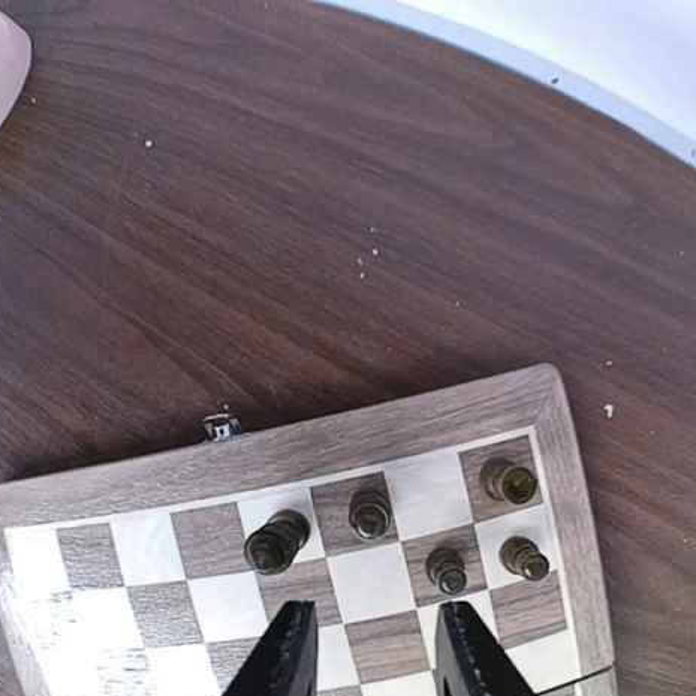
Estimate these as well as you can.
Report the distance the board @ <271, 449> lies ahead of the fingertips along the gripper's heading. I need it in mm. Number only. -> 105
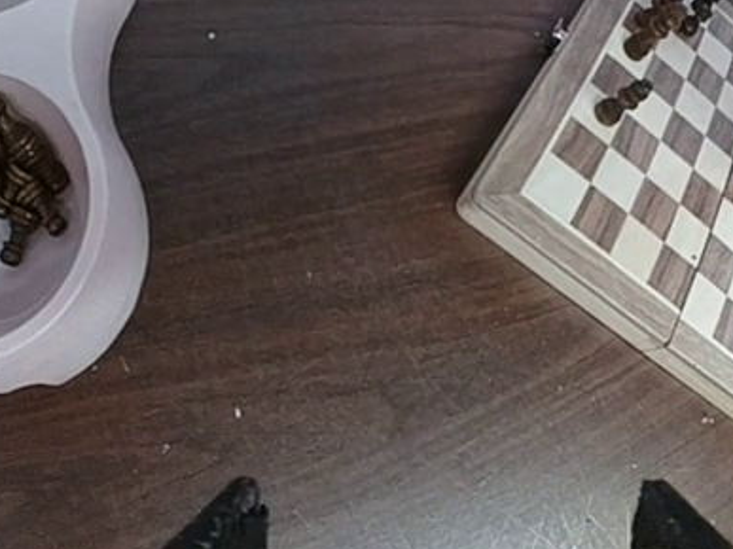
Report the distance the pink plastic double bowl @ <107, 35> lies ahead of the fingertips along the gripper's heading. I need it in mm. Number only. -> 238
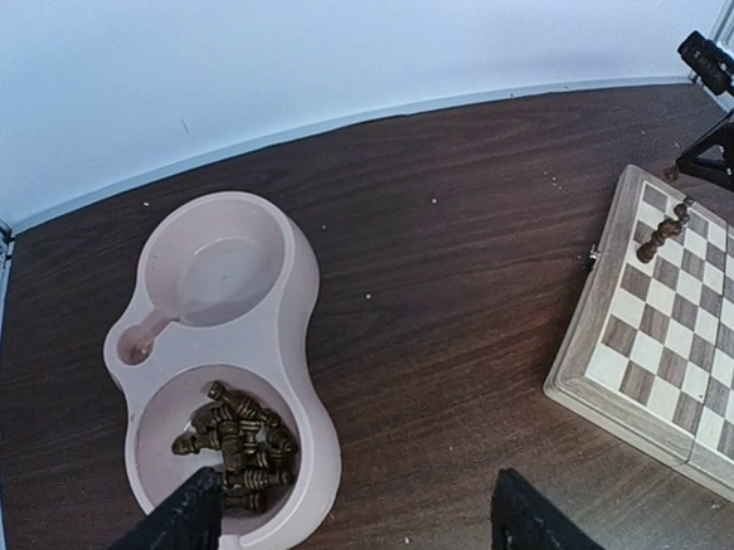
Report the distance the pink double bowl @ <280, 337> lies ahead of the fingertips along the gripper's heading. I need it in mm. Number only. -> 185
